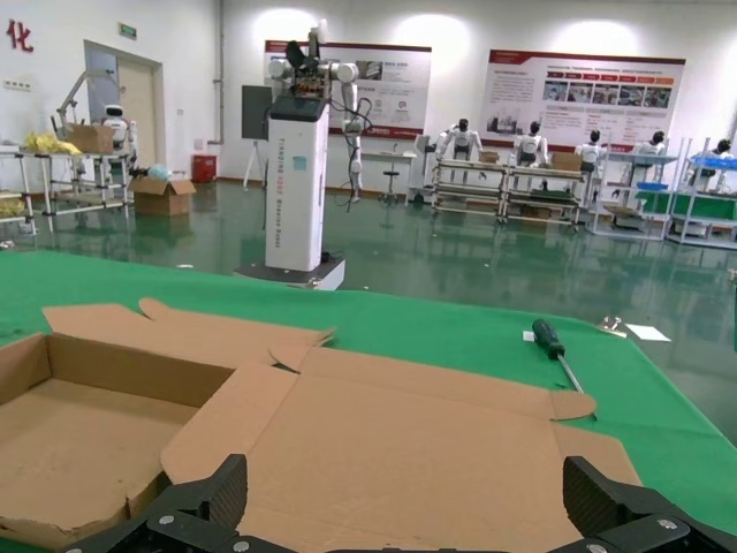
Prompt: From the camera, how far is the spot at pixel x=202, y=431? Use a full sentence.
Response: The distance from the camera to the spot at pixel x=202, y=431 is 0.32 m.

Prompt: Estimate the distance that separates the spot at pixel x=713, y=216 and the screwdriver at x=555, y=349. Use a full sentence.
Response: The screwdriver at x=555, y=349 lies at a distance from the spot at pixel x=713, y=216 of about 6.09 m.

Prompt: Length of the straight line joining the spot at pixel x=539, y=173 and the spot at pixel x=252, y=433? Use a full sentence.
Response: As the crow flies, the spot at pixel x=539, y=173 to the spot at pixel x=252, y=433 is 6.48 m.

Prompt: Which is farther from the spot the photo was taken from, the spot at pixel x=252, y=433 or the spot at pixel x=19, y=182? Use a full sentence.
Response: In this photo, of the spot at pixel x=252, y=433 and the spot at pixel x=19, y=182, the more distant one is the spot at pixel x=19, y=182.

